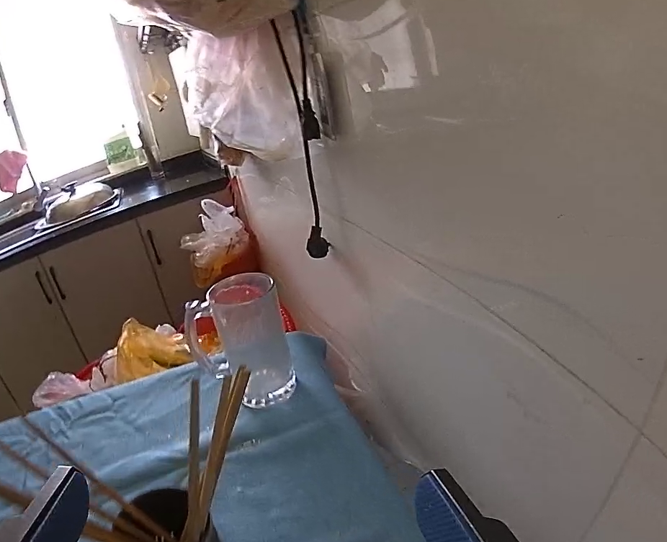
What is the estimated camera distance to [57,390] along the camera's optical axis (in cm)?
85.5

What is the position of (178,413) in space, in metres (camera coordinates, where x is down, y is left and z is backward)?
(0.183, 0.199, -0.526)

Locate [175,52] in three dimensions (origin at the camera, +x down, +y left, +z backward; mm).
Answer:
(-864, 552, -1477)

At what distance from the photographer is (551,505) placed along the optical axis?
0.34m

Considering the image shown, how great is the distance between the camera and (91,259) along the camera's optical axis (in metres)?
1.34

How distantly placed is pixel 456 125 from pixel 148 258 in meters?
1.30

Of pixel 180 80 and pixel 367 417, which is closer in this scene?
pixel 367 417

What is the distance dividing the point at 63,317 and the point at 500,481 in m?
1.48

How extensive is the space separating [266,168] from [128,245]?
69.1 cm

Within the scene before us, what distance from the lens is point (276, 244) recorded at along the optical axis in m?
1.11

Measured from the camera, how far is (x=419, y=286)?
0.51 m

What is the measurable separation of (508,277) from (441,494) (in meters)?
0.29

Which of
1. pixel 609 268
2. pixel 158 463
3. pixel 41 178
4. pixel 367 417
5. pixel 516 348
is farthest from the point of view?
pixel 41 178

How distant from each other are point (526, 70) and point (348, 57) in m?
0.27

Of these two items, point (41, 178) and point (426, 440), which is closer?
point (426, 440)

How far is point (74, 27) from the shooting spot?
153.1 cm

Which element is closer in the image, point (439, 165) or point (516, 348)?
point (516, 348)

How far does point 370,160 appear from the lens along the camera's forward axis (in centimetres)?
52.6

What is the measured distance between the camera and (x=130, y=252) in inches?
54.93

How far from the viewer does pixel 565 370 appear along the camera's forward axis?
1.017 ft

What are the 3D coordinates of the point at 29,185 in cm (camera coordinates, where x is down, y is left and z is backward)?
(-45.3, 133.5, -164.2)

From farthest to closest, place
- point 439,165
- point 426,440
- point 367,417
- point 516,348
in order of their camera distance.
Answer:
point 367,417 → point 426,440 → point 439,165 → point 516,348

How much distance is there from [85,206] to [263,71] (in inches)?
44.30
